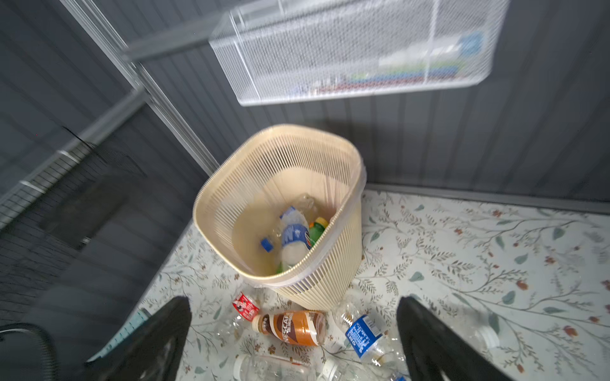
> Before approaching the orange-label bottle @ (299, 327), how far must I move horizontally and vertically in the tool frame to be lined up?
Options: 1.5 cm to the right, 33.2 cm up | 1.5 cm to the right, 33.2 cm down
1.5 cm to the right, 33.2 cm down
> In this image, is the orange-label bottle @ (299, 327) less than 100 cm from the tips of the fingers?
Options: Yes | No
Yes
